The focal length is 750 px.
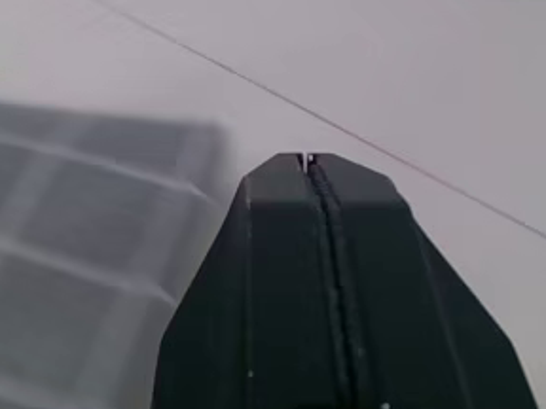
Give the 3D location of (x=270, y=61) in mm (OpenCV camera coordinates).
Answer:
(-1, -67, 349)

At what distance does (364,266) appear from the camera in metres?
0.071

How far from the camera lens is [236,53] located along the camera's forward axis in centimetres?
35.3

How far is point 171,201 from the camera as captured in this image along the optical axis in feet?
0.746

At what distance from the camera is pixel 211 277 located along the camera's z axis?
7.3 cm

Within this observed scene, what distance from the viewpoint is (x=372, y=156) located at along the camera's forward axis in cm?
29.4

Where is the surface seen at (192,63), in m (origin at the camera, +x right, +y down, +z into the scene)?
(-0.037, -0.065, 0.339)

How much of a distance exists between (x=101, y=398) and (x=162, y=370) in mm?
115

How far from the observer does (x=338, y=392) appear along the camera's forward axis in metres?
0.061

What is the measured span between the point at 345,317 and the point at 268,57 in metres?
0.297

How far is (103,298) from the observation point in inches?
7.56

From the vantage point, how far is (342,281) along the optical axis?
6.9cm

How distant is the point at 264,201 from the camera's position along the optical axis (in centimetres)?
7.8

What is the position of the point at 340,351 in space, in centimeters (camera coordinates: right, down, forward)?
(0.5, 1.2, 6.4)
